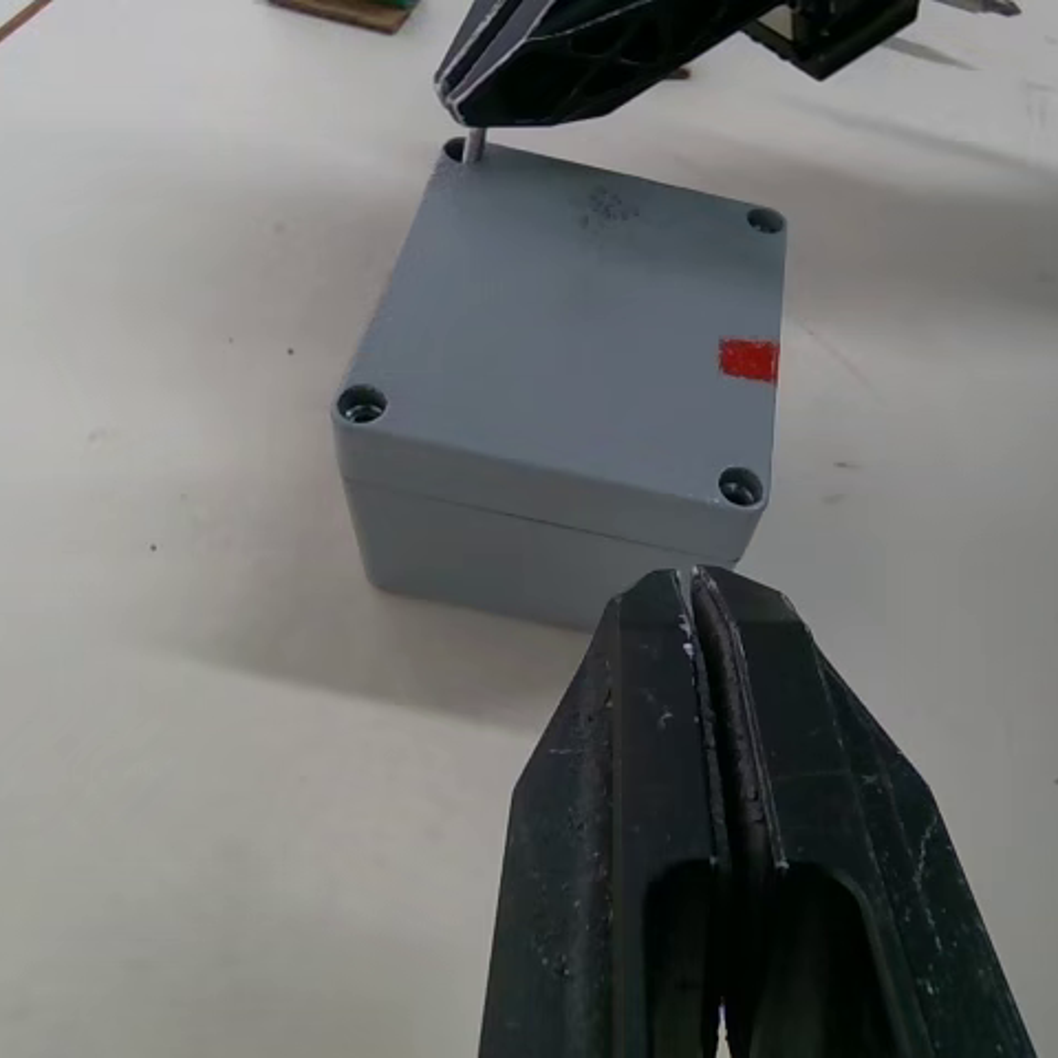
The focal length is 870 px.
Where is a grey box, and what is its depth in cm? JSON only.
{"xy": [556, 402], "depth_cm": 14.2}
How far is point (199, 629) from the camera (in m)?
0.166
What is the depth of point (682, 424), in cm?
14.4
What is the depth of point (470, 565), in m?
0.163
